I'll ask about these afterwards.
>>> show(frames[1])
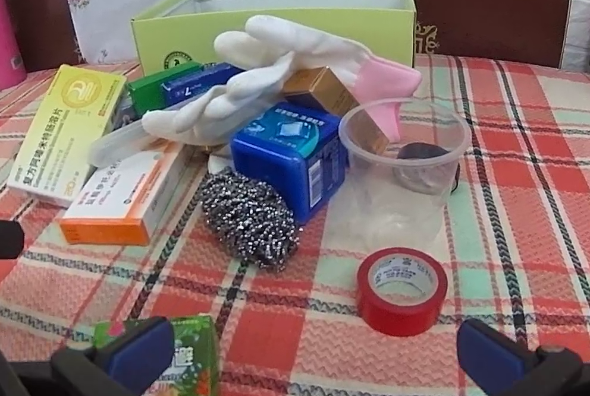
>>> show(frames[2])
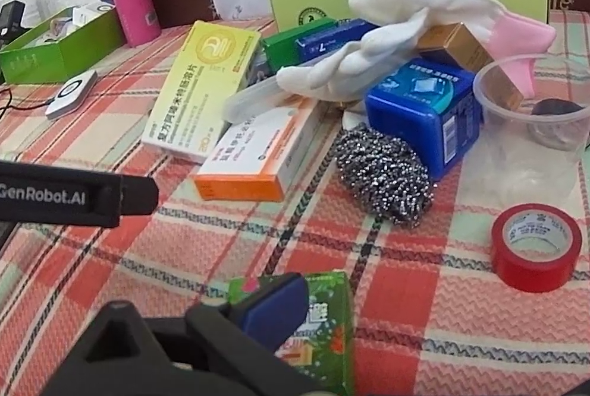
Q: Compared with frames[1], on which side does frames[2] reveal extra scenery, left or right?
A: Left.
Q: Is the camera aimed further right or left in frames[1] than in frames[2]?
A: Right.
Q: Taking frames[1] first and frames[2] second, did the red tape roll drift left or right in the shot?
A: Right.
